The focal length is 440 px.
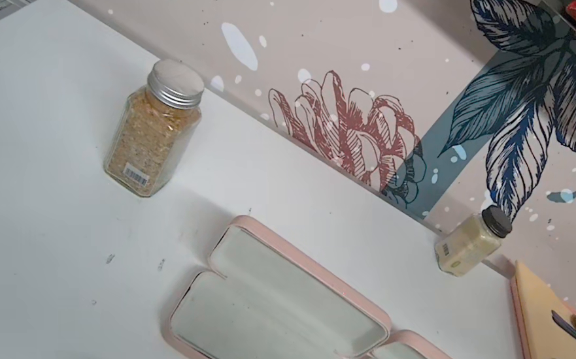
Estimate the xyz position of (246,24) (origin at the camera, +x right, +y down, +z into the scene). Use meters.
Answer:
(-0.048, -0.182, 0.569)

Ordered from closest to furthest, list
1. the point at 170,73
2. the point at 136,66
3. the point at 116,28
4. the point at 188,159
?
the point at 170,73, the point at 188,159, the point at 136,66, the point at 116,28

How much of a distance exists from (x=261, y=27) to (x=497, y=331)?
494 millimetres

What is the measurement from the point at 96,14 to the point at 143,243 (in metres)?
0.330

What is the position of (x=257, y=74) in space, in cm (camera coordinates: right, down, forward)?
(-3.5, -13.1, 60.0)

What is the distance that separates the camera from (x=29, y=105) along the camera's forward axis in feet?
1.419

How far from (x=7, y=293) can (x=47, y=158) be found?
120mm

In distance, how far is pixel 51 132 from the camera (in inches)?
16.74

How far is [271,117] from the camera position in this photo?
63.4 centimetres

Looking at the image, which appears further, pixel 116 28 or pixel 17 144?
pixel 116 28

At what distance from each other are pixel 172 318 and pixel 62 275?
0.084 m

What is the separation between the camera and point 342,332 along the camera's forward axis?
38.5 centimetres

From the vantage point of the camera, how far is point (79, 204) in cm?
39.4

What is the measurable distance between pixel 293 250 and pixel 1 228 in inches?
8.34

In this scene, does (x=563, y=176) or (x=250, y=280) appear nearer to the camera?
(x=250, y=280)

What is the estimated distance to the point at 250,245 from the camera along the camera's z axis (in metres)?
0.362

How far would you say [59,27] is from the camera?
51.3 centimetres

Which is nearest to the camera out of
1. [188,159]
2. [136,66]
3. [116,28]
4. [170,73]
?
[170,73]

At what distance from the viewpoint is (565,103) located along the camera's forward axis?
554 mm

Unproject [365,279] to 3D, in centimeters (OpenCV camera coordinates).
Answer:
(9.4, 11.0, 50.7)

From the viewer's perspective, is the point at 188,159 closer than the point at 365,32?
Yes

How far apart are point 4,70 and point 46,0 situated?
0.124 meters

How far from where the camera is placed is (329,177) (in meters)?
0.593
